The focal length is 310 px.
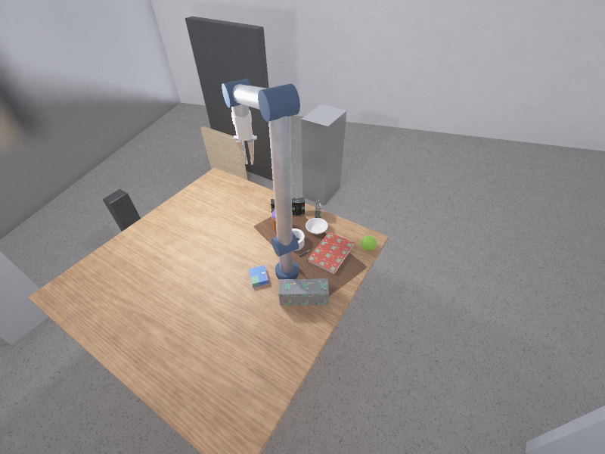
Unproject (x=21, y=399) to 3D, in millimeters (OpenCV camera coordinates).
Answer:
(-1622, 993, 1805)

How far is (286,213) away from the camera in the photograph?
1059 mm

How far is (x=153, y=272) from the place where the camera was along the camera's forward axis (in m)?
1.37

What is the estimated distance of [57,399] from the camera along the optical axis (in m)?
1.80

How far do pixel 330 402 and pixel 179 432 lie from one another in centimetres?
105.1

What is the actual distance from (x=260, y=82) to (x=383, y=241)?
5.978 feet

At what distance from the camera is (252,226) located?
5.129 ft

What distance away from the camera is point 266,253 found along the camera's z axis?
1435 mm

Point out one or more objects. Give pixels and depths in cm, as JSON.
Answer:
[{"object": "book", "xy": [330, 253], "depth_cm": 140.5}, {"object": "bowl", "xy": [316, 225], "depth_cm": 155.1}, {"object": "box", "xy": [303, 292], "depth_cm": 118.7}]

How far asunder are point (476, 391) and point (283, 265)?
4.714ft

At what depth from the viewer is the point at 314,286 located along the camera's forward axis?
47.48 inches

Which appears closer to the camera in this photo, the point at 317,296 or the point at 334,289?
the point at 317,296

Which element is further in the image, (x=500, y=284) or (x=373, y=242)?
(x=500, y=284)

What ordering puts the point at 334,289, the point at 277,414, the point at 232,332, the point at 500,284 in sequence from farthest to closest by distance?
1. the point at 500,284
2. the point at 334,289
3. the point at 232,332
4. the point at 277,414

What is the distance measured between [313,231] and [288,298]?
418 mm

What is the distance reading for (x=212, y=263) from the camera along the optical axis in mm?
1399

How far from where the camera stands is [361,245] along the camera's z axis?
141.9cm

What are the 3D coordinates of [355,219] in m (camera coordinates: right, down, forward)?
(0.477, -0.072, 2.837)
